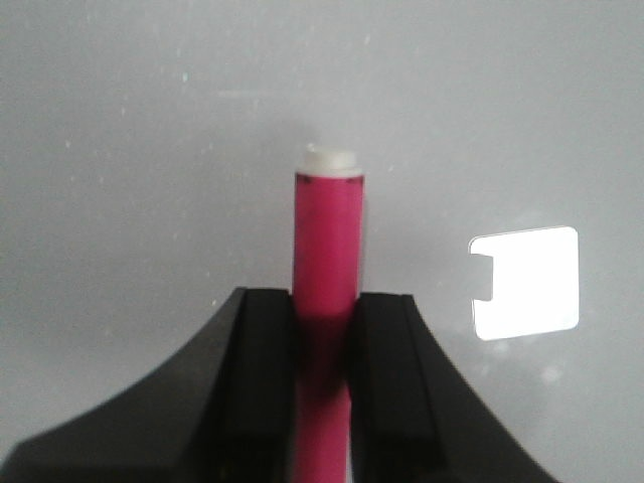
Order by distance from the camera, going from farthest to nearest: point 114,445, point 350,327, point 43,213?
point 43,213 → point 350,327 → point 114,445

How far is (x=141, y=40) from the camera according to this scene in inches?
4.87

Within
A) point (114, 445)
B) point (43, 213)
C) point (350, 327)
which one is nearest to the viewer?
point (114, 445)

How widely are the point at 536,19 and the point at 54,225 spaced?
13.9 centimetres

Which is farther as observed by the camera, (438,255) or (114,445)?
(438,255)

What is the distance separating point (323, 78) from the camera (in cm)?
13.1

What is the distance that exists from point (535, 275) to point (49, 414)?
14.6 cm

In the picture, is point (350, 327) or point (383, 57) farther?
point (383, 57)

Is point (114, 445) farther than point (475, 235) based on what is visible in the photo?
No

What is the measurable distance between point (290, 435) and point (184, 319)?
0.227 feet

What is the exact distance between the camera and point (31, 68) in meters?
0.124

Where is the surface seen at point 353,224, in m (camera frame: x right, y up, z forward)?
(0.006, -0.001, 0.101)

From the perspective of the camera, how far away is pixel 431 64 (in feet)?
0.439

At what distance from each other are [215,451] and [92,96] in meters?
0.093

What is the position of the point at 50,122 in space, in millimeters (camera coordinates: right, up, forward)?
(-69, 25, 127)

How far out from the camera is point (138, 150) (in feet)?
0.423

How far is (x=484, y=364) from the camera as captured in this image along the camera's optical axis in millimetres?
151

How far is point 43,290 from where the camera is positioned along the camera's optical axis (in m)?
0.135

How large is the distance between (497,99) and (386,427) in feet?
0.320

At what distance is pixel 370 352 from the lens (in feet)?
0.300

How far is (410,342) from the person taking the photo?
0.312 feet

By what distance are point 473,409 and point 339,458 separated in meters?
0.051

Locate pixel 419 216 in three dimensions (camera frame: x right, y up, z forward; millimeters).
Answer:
(28, 1, 142)
